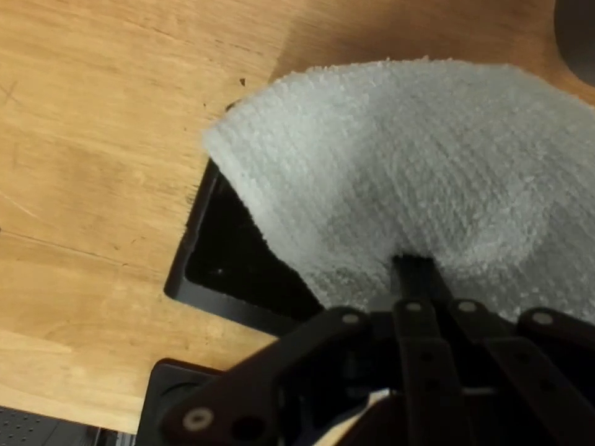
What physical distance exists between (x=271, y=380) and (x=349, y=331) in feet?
0.086

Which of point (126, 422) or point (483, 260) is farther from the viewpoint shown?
point (126, 422)

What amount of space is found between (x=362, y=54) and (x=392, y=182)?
14.6cm

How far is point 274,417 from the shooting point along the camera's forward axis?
89 millimetres

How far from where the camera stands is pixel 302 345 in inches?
4.26

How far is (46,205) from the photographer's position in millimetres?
314

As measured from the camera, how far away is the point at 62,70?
0.285 metres

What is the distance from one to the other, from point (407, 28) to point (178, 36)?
13.5 centimetres

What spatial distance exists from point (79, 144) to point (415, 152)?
231 millimetres

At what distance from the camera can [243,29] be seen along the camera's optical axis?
0.271 m

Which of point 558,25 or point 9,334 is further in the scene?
point 9,334

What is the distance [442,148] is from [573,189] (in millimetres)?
45

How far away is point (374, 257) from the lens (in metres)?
0.161

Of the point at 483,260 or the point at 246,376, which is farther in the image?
the point at 483,260

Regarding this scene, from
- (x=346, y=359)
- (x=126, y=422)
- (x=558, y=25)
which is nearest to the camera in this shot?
(x=346, y=359)

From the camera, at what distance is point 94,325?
34.4 centimetres

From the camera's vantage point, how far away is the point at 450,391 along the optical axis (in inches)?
3.32

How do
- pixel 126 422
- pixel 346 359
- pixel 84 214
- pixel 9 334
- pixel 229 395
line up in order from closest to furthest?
1. pixel 229 395
2. pixel 346 359
3. pixel 84 214
4. pixel 9 334
5. pixel 126 422

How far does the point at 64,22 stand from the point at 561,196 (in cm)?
27.9

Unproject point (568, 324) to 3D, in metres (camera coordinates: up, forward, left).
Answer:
(-0.026, 0.112, -0.070)

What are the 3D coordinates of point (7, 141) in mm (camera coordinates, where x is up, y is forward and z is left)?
(51, 301, 181)

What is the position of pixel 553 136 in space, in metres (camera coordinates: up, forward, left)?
(0.030, 0.152, -0.089)

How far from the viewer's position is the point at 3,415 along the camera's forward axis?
0.994 meters
